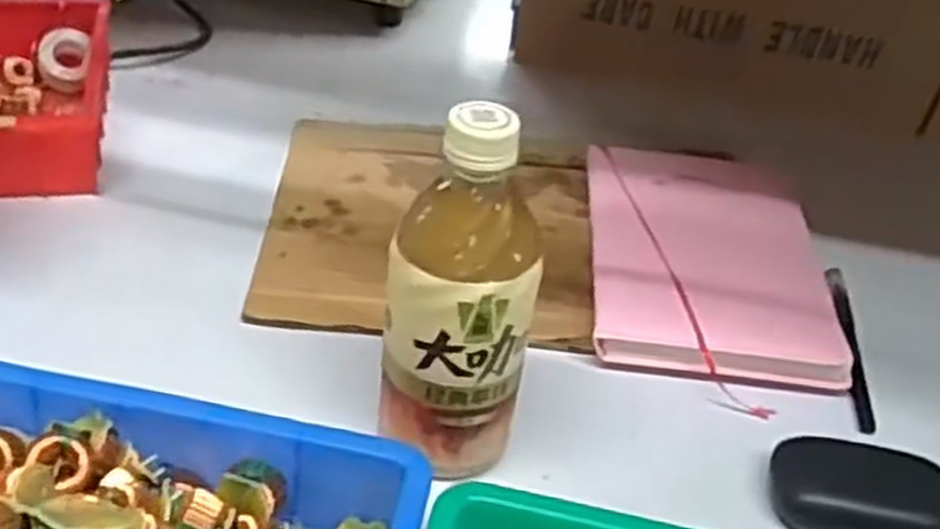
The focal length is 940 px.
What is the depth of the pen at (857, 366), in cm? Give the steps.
Edges: (833, 267), (868, 435)
True size across the view ~ 10.3 cm
Size in the image = sqrt((868 - 833)**2 + (435 - 267)**2) = 172 px
Distance = focal length * true size / size in the image = 940 * 10.3 / 172 = 56.3 cm
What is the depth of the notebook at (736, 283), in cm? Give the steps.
Edges: (593, 340), (846, 340)
True size across the view ~ 16.2 cm
Size in the image = 846 - 593 = 253 px
Distance = focal length * true size / size in the image = 940 * 16.2 / 253 = 60.2 cm
